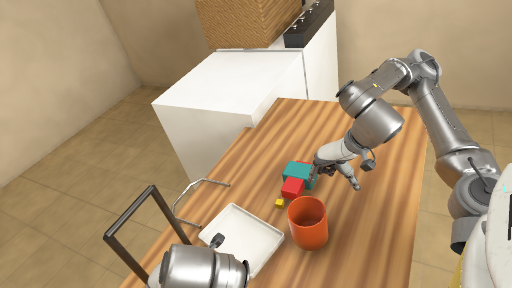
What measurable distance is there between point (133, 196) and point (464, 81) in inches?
102.24

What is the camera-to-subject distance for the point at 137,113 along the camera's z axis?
3.335 metres

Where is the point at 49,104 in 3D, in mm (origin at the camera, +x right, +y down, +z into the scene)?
(-2098, -401, 3001)

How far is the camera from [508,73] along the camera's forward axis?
77.78 inches

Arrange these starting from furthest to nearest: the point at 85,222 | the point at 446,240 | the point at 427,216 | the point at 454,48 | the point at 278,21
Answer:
the point at 85,222, the point at 454,48, the point at 278,21, the point at 427,216, the point at 446,240

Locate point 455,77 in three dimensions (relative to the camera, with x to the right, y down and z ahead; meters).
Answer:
(1.444, -0.481, 2.139)

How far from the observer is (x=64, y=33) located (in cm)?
302.8

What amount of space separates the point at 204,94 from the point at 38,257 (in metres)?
1.680

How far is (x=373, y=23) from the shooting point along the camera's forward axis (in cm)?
215.5

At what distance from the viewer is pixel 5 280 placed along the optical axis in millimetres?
1918

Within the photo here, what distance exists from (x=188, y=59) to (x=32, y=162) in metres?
1.879

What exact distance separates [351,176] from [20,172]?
3.314m

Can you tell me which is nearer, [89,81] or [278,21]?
[278,21]

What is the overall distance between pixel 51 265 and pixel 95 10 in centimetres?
267.1

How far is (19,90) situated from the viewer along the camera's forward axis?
108.74 inches

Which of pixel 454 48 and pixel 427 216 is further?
pixel 454 48

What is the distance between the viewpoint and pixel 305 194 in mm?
942

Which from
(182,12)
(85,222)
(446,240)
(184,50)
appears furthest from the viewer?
(184,50)

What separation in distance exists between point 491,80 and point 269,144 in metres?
1.858

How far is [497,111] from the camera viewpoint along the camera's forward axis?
2154 millimetres

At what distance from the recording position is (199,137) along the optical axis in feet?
4.984

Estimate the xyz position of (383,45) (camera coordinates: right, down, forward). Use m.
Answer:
(0.959, -0.741, 2.222)
